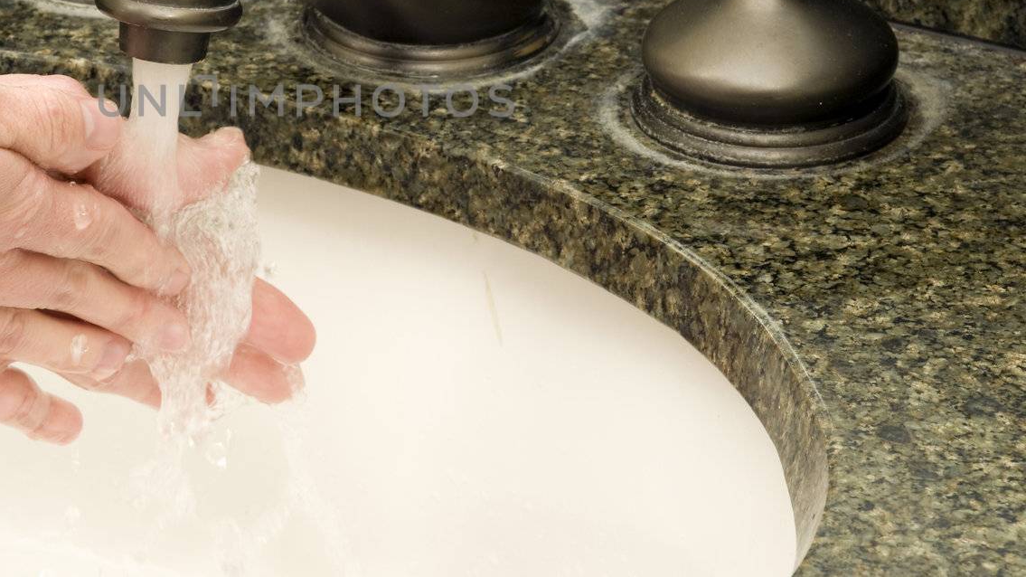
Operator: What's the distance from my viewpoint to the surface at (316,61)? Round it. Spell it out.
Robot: seventy-one centimetres
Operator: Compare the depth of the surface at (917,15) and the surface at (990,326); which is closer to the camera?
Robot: the surface at (990,326)
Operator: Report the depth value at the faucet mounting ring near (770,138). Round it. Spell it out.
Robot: sixty-six centimetres
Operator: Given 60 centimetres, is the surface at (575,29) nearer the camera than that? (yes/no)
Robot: no
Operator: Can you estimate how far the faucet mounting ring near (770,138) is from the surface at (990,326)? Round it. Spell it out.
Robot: eight centimetres
